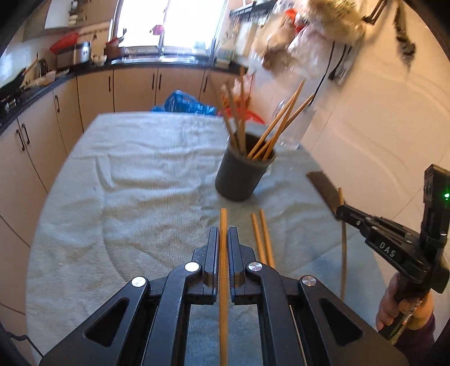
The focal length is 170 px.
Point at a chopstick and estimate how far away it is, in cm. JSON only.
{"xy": [344, 276], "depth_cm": 24.0}
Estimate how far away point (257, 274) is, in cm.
7.4
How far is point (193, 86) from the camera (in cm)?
120.1
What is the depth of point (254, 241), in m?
0.262
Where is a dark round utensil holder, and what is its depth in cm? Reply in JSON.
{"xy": [239, 174], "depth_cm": 26.7}
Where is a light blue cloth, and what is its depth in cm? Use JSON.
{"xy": [133, 200], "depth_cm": 25.5}
